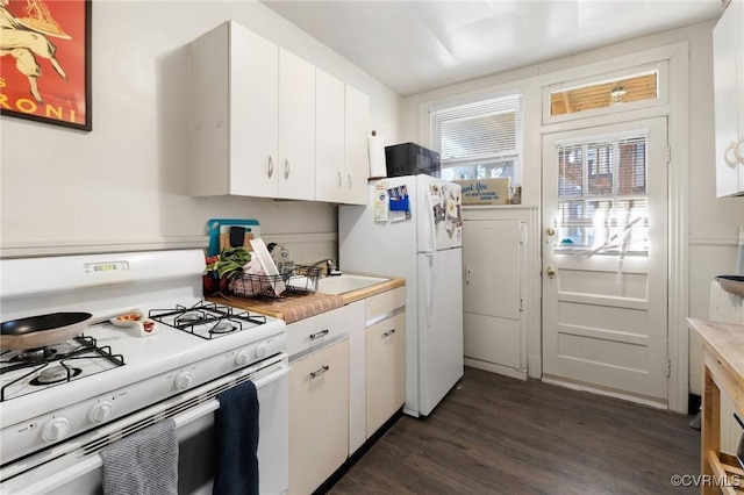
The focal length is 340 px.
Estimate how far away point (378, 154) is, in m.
2.414
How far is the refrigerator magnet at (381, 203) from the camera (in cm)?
232.6
